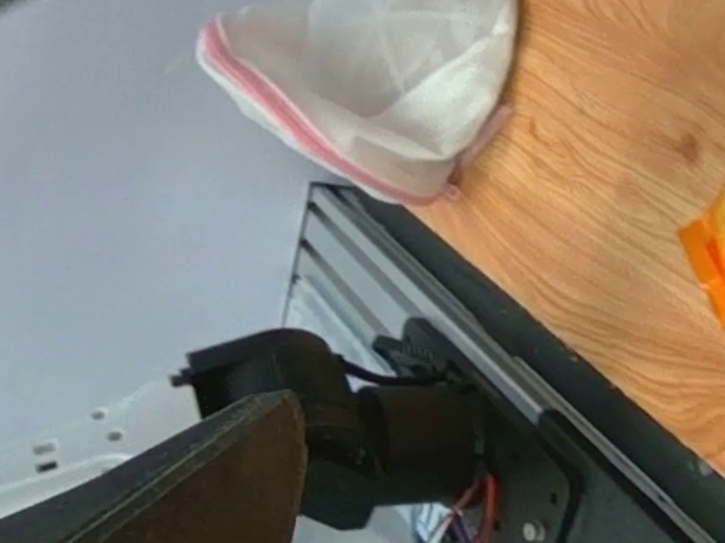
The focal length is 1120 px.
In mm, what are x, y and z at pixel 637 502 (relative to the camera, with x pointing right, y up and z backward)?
(123, -103, -485)

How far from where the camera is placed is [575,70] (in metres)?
0.552

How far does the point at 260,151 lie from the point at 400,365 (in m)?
0.244

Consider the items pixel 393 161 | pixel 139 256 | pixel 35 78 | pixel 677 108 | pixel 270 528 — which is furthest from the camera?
pixel 139 256

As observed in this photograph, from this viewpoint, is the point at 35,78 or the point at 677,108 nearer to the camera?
the point at 677,108

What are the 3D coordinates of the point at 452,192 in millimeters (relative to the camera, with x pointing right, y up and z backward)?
(55, 46, -657)

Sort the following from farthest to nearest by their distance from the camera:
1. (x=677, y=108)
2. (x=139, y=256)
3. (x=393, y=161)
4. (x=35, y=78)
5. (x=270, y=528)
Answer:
(x=139, y=256) → (x=35, y=78) → (x=393, y=161) → (x=677, y=108) → (x=270, y=528)

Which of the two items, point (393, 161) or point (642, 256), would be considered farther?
point (393, 161)

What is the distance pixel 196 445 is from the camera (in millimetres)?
131

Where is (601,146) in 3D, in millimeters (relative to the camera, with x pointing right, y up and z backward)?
(115, 60, -526)

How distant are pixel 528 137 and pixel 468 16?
0.075 metres

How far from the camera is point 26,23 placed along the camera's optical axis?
754 millimetres

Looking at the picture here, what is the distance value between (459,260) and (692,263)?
0.817ft

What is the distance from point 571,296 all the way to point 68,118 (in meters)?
0.396

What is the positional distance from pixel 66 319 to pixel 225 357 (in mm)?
325

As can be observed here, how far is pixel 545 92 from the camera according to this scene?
0.576 metres

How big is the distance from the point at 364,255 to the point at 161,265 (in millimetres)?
163

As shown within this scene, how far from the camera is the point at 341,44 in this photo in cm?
66.2

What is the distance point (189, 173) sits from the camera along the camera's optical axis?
83.3 centimetres

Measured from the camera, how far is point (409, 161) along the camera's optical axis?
0.611 meters

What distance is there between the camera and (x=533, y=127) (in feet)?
1.919

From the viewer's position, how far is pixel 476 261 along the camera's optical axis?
0.635 m
